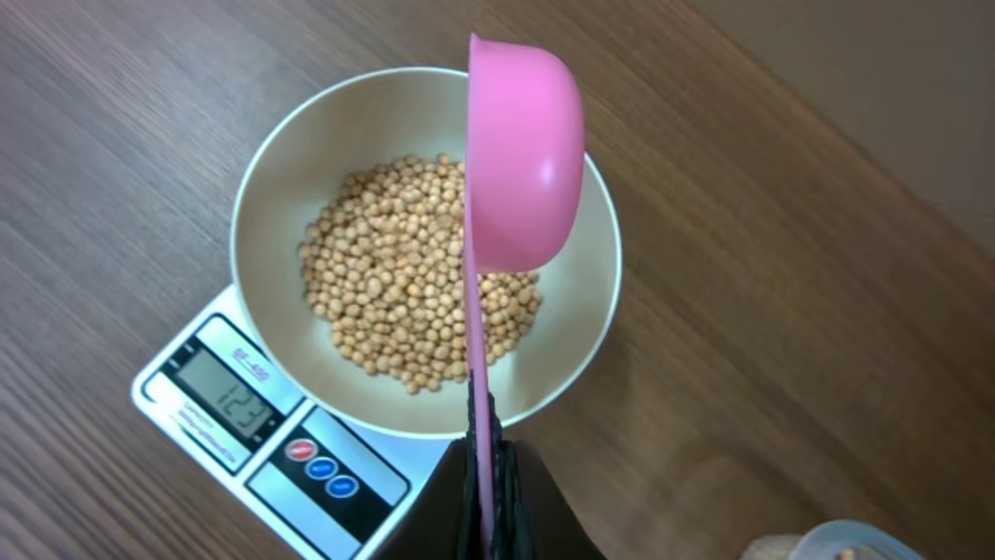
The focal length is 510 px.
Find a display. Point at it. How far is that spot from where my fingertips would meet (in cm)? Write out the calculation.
Where the fingertips would meet: pixel (491, 464), depth ≈ 9.5 cm
Display: pixel (240, 406), depth ≈ 26.2 cm
Ahead = object depth - fingertip depth = 26.2 - 9.5 = 16.7 cm
Right of the fingertips ≈ -13.2 cm
Down from the fingertips ≈ 3.2 cm
Total distance = sqrt(ahead^2 + right^2 + down^2) = sqrt(16.7^2 + (-13.2)^2 + 3.2^2) = 21.5 cm
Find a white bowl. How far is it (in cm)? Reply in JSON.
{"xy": [389, 115], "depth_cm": 25.5}
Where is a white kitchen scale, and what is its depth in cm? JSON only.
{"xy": [330, 476], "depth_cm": 26.1}
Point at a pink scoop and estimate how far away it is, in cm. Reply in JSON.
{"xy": [526, 114], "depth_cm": 11.4}
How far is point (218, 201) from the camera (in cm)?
30.5
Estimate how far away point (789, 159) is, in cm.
39.9
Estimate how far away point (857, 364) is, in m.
0.362
